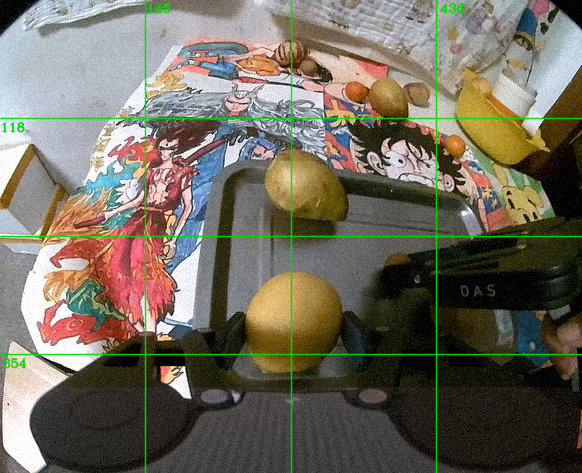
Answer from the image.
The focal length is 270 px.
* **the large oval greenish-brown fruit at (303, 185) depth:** 20.0 cm
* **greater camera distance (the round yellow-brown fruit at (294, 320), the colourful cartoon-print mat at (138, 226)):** The colourful cartoon-print mat
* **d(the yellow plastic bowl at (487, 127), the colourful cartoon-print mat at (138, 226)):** 52.2 cm
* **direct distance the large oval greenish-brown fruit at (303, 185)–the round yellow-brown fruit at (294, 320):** 10.9 cm
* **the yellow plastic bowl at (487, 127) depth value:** 33.7 cm
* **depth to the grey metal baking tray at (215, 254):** 19.1 cm
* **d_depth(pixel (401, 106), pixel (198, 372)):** 25.1 cm
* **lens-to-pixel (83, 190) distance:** 20.4 cm
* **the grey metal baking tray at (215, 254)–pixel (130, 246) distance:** 7.9 cm
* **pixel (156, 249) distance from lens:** 20.0 cm
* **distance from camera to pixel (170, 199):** 22.3 cm
